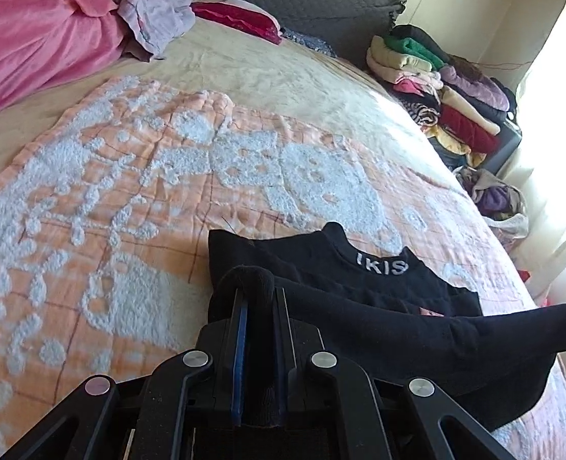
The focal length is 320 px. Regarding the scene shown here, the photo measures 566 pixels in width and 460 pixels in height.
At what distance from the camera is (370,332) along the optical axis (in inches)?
8.80

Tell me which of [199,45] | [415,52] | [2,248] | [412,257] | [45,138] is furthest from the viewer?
[415,52]

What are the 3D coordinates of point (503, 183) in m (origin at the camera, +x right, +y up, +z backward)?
(1.277, 0.253, -1.472)

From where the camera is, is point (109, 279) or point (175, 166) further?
point (175, 166)

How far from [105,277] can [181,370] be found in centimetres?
18.8

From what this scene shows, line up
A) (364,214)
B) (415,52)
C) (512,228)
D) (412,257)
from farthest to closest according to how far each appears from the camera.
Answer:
(415,52) > (512,228) > (364,214) > (412,257)

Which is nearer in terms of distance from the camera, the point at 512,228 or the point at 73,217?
the point at 73,217

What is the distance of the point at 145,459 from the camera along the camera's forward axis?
4.3cm

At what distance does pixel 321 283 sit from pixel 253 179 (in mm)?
175

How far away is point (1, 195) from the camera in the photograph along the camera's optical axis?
209 millimetres

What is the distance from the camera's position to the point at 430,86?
4.889 ft

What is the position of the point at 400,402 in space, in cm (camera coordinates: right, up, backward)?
(3.0, -4.3, -6.6)

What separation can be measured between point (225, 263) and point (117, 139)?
225 mm

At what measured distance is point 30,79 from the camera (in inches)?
12.49

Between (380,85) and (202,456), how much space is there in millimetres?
1704

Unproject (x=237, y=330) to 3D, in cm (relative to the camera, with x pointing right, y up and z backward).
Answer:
(-1.3, -3.0, -8.9)

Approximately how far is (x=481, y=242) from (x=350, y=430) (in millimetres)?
729

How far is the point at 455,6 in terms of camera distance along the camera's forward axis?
5.652ft

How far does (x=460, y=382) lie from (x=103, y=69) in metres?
0.715

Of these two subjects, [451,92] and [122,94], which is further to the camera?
[451,92]

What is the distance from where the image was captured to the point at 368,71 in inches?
69.75

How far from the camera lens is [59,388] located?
0.147m

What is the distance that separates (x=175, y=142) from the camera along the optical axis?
388 mm
